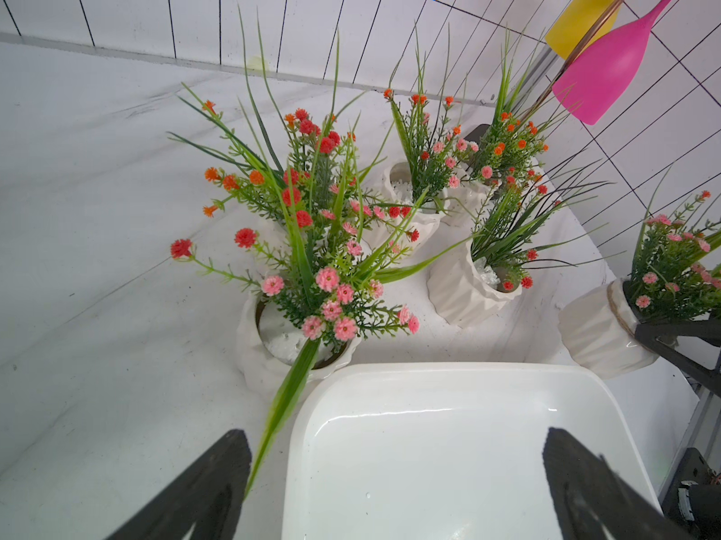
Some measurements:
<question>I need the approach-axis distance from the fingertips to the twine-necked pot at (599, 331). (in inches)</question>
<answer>About 7.9 inches</answer>
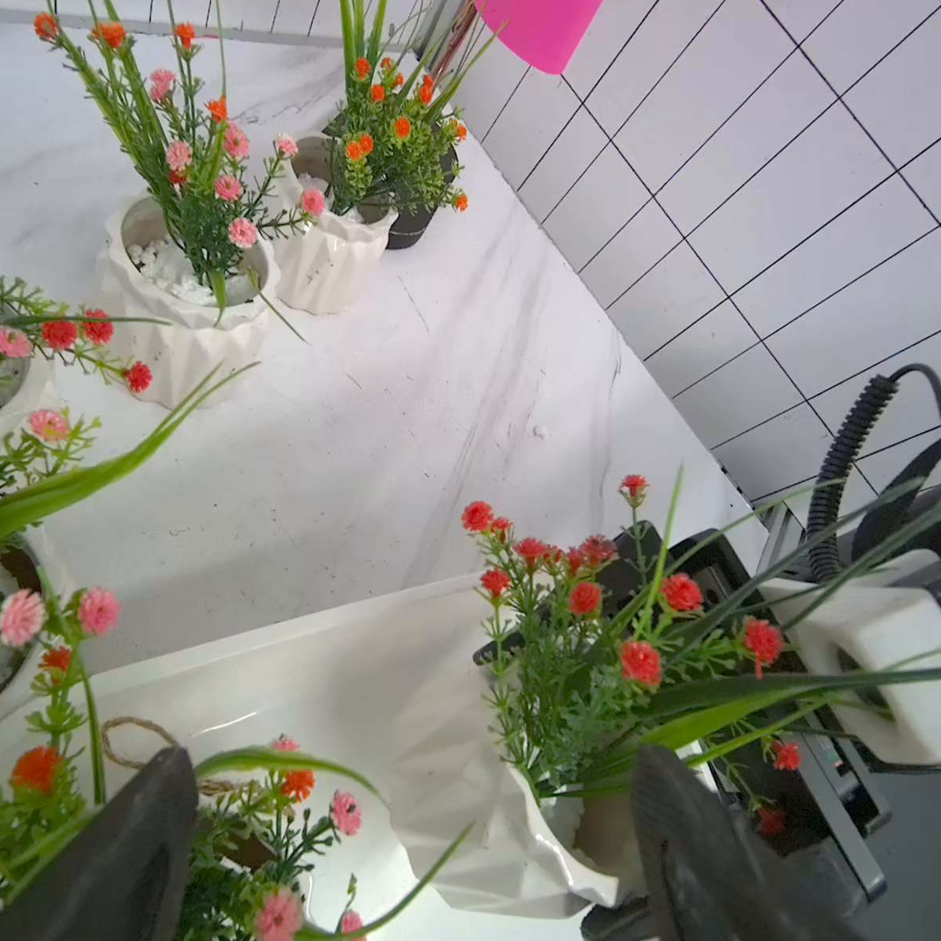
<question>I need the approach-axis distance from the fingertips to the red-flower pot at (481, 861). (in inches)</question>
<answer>About 1.8 inches</answer>
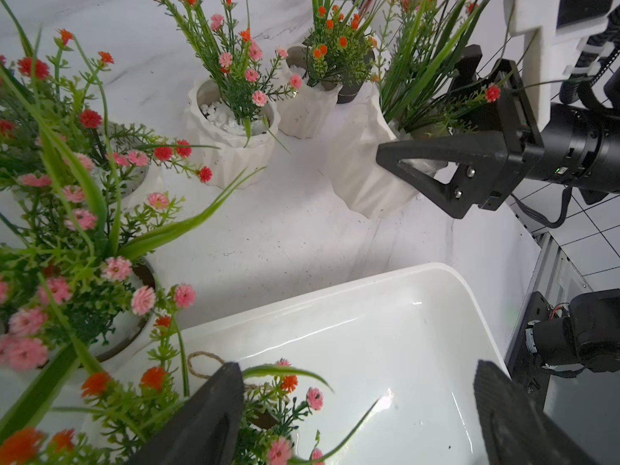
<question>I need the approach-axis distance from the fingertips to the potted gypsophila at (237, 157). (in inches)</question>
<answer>About 8.3 inches</answer>
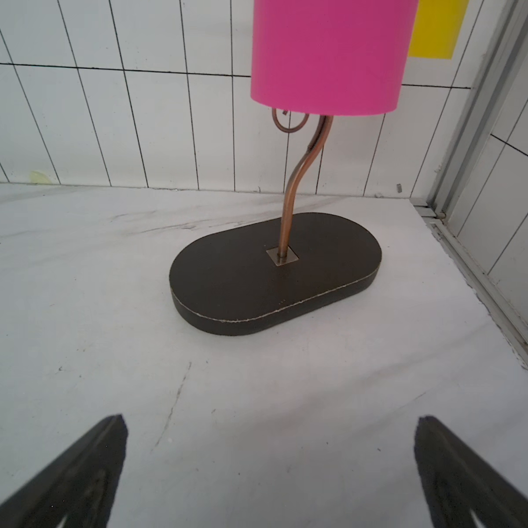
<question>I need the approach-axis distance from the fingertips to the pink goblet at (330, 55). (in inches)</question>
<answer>About 3.8 inches</answer>
